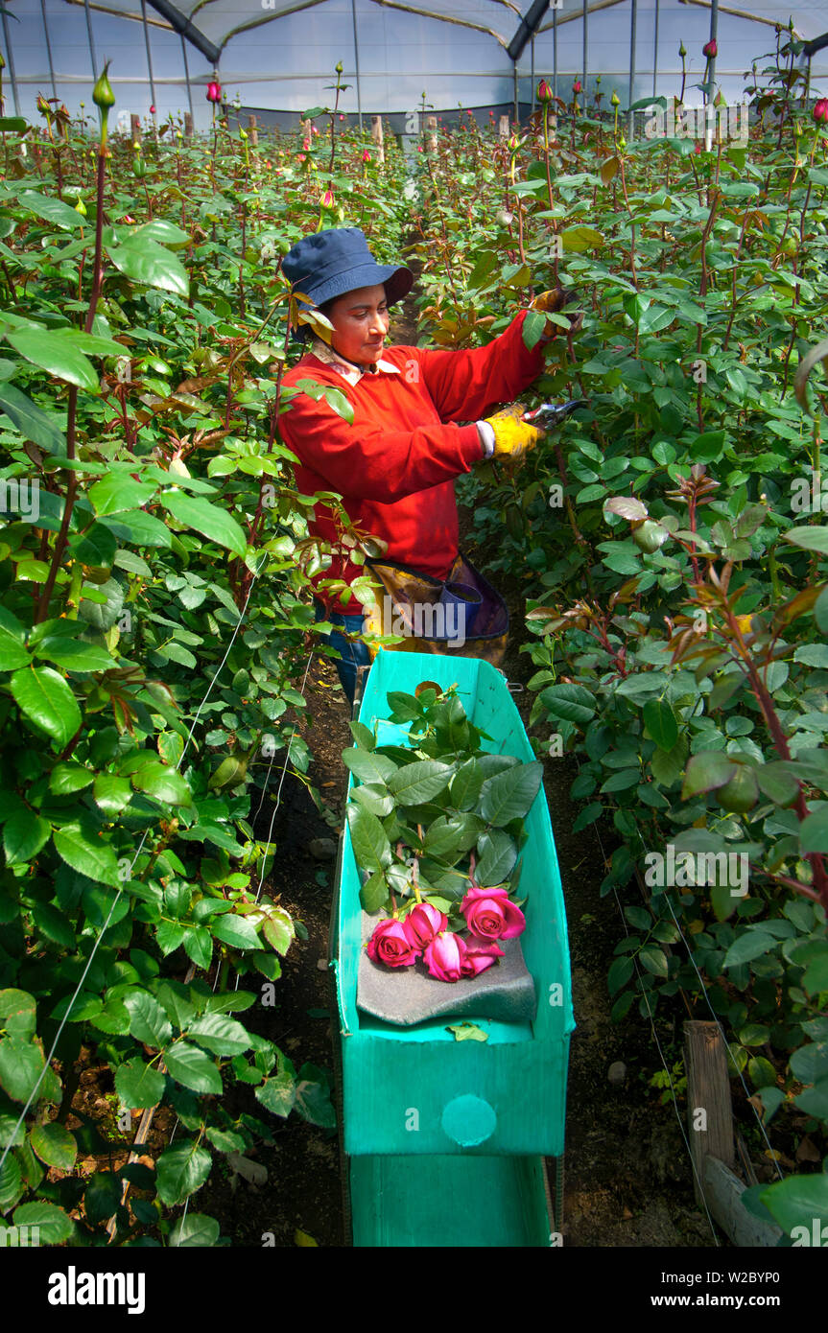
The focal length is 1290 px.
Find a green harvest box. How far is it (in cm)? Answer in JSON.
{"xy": [430, 1056], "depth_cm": 193.3}
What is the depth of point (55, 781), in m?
1.592
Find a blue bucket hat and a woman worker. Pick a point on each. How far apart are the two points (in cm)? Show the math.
Blue bucket hat: at (341, 267), depth ≈ 282.9 cm
Woman worker: at (396, 419), depth ≈ 303.0 cm
Offset in the image plane ≈ 31.9 cm
Depth offset = 303.0 - 282.9 = 20.1 cm
Total distance = sqrt(offset in the image plane^2 + depth offset^2) = sqrt(31.9^2 + 20.1^2) = 37.7 cm
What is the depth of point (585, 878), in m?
3.026
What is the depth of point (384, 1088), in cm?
193.3
